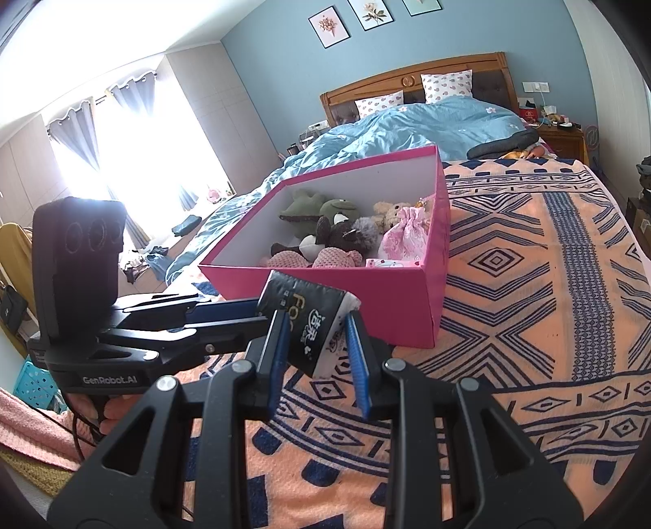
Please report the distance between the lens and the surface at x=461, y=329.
0.204m
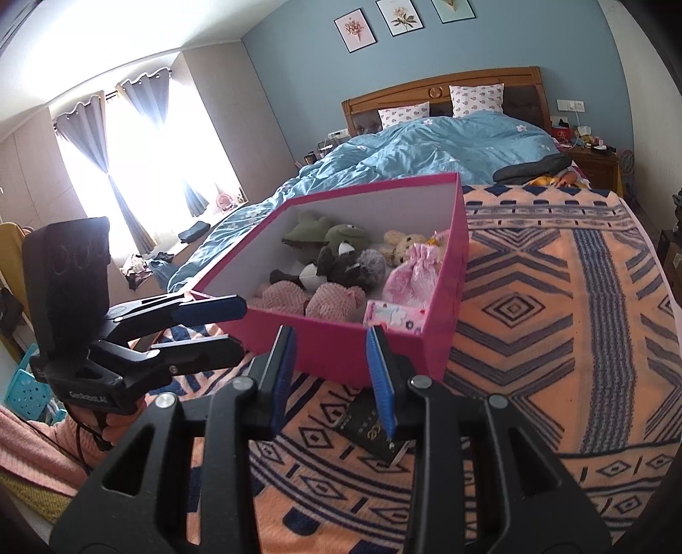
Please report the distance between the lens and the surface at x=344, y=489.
0.154m
